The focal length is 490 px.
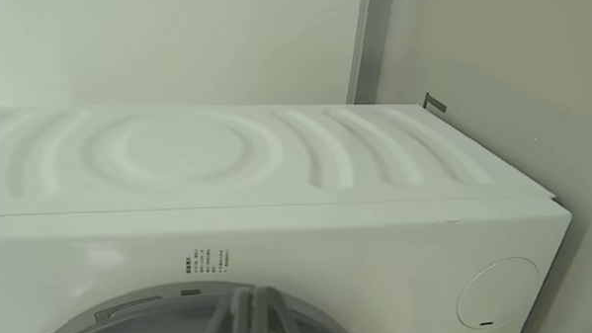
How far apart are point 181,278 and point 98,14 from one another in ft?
2.31

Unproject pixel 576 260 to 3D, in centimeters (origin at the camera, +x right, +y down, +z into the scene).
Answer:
(29.2, 9.9, 52.4)

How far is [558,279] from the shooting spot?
538 mm

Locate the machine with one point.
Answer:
(153,169)

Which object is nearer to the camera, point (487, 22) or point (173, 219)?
point (173, 219)

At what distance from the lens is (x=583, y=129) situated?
52.7 cm

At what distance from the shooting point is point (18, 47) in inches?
36.89

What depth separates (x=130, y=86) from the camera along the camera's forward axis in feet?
3.29

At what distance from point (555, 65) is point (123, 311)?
20.58 inches

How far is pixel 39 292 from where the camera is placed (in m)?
0.44

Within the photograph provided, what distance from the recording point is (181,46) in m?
1.03

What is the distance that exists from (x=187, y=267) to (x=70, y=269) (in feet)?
0.36

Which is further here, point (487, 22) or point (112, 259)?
point (487, 22)

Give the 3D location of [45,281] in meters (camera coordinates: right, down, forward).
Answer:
(-0.238, 0.108, 0.439)

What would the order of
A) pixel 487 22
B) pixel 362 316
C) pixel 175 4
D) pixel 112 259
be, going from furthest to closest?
pixel 175 4 > pixel 487 22 > pixel 362 316 > pixel 112 259

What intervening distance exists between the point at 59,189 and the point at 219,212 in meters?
0.17

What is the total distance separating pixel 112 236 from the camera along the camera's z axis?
440 millimetres

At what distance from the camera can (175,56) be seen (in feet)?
3.35
